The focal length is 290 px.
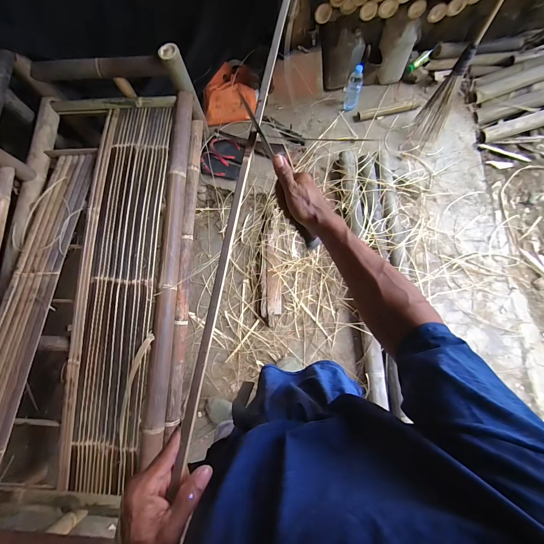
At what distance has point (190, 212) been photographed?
1.241 meters

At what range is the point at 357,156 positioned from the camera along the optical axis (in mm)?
1337

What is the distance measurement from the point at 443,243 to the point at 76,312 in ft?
4.932

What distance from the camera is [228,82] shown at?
135.8 cm

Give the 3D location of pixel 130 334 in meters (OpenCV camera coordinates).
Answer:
(-0.496, 0.219, 1.013)

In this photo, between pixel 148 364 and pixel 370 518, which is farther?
pixel 148 364

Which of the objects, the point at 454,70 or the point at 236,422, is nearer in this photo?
the point at 236,422

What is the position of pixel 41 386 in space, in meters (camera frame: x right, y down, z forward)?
(-1.027, 0.508, 1.291)

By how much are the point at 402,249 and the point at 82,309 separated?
4.165ft

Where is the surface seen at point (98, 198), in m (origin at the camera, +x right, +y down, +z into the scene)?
(-0.667, -0.283, 1.108)

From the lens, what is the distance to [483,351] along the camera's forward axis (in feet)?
3.789

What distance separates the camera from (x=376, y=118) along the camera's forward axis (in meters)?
1.413

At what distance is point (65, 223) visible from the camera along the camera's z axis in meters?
1.077

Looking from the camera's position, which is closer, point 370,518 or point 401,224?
point 370,518

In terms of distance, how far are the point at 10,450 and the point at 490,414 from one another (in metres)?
1.727

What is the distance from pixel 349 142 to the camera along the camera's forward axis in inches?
54.70

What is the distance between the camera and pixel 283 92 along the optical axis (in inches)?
53.94

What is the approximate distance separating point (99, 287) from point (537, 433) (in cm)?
116.5

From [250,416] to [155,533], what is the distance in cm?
17.9

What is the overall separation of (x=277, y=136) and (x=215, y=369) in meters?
1.141

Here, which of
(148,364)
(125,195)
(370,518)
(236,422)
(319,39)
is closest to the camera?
(370,518)

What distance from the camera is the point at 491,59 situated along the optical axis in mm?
1470

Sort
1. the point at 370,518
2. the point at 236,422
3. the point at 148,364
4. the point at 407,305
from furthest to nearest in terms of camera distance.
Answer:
the point at 148,364
the point at 236,422
the point at 407,305
the point at 370,518
